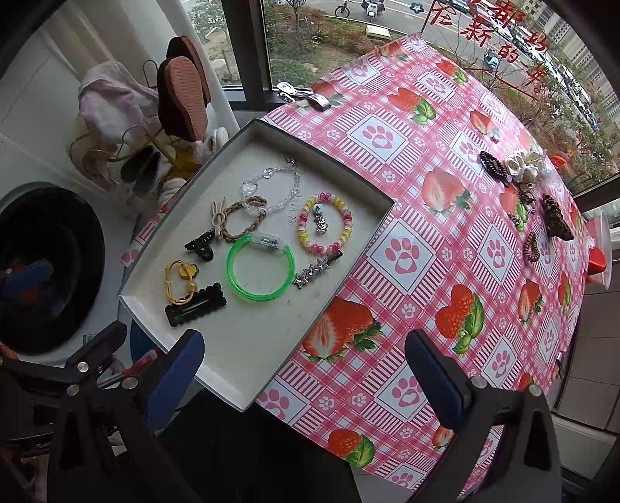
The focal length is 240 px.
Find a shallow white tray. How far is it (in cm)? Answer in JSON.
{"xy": [248, 348], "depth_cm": 26.1}
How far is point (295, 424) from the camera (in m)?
0.251
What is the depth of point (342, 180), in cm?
28.0
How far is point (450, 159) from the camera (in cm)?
30.4
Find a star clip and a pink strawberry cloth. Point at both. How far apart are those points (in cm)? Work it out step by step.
Star clip: at (318, 268), depth: about 26.8 cm
Pink strawberry cloth: at (445, 252), depth: about 28.3 cm
Difference in the image plane: about 17.7 cm
Depth difference = 28.3 - 26.8 = 1.5 cm
Total distance = sqrt(difference in the image plane^2 + depth difference^2) = sqrt(17.7^2 + 1.5^2) = 17.8 cm
